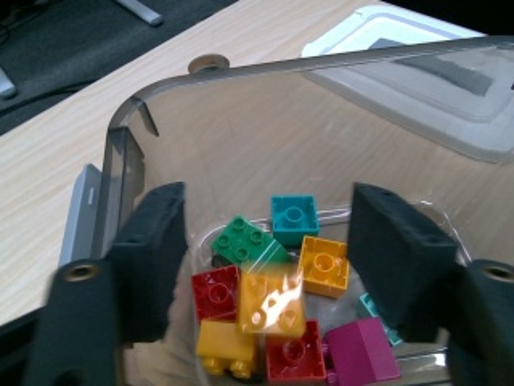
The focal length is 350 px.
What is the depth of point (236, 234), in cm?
24.8
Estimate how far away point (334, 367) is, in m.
0.20
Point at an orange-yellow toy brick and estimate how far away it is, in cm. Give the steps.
Pixel: (323, 262)
Endpoints: (320, 293), (328, 241)
Size in pixels = sqrt((328 - 320)^2 + (293 - 241)^2) = 53 px
Physical size: about 3.4 cm
Depth = focal length * physical size / size in pixels = 350 * 3.4 / 53 = 22.5 cm
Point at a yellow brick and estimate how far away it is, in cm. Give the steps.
Pixel: (270, 314)
Endpoints: (240, 301), (301, 301)
Size in pixels = 301 - 240 = 61 px
Physical size: about 3.3 cm
Depth = focal length * physical size / size in pixels = 350 * 3.3 / 61 = 18.9 cm
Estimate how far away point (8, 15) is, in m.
1.80
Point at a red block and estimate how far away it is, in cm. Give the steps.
Pixel: (294, 357)
Endpoints: (268, 358), (320, 349)
Size in pixels = sqrt((320 - 268)^2 + (358 - 349)^2) = 53 px
Physical size: about 3.0 cm
Depth = focal length * physical size / size in pixels = 350 * 3.0 / 53 = 19.8 cm
